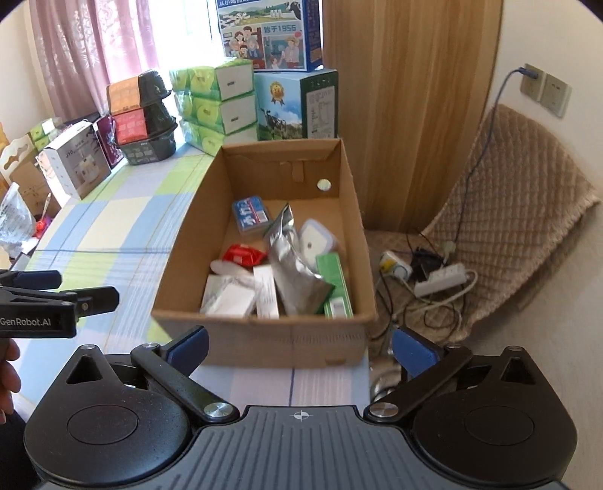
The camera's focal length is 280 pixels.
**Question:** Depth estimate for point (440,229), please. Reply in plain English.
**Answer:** The estimated depth of point (440,229) from the camera is 33.9 in.

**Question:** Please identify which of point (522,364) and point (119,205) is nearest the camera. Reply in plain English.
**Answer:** Of the two, point (522,364) and point (119,205), the one nearest the camera is point (522,364).

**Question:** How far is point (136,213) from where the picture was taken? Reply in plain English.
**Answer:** Point (136,213) appears at a camera distance of 22.0 in.

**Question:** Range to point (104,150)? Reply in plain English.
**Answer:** The distance from the camera to point (104,150) is 25.1 in.

